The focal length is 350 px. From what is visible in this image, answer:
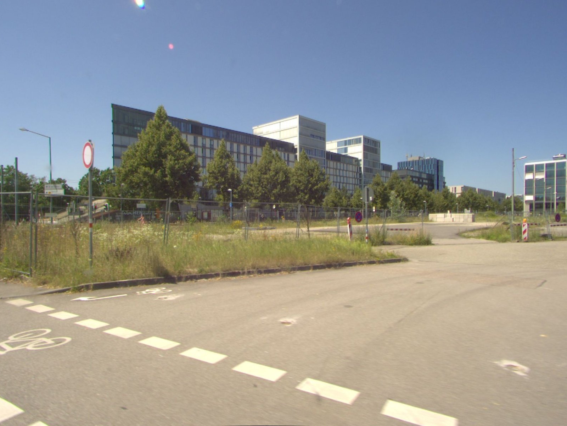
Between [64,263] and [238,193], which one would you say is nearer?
[64,263]

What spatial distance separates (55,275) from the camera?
7.30m

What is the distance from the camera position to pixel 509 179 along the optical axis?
143 feet

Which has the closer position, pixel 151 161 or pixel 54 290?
pixel 54 290

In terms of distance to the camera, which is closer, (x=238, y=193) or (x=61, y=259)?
(x=61, y=259)

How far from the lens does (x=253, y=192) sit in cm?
5556

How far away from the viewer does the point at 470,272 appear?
1068cm

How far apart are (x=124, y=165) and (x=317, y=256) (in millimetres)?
35220

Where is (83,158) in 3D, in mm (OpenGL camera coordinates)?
(-4607, 1211, -7763)

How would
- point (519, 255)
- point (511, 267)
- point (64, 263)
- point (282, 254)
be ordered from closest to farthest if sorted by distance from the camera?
point (64, 263)
point (282, 254)
point (511, 267)
point (519, 255)

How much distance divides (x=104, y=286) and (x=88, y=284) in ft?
1.10

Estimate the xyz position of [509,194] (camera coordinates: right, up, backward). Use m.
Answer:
(27.18, 2.15, -43.68)

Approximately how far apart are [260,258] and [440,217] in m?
75.7

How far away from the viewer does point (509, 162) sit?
43.8 meters

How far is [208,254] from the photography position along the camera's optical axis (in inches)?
373

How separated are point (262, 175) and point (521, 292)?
53.5 m

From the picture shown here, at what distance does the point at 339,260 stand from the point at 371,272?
5.01 feet

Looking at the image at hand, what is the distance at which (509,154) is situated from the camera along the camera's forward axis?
43820mm

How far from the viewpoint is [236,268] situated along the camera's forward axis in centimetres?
959

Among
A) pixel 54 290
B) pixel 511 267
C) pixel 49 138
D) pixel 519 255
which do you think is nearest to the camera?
pixel 54 290

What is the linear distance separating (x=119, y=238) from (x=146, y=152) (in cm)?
3138

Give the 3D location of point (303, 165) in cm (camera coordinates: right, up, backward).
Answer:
(353, 839, -6480)

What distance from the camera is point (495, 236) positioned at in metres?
24.4
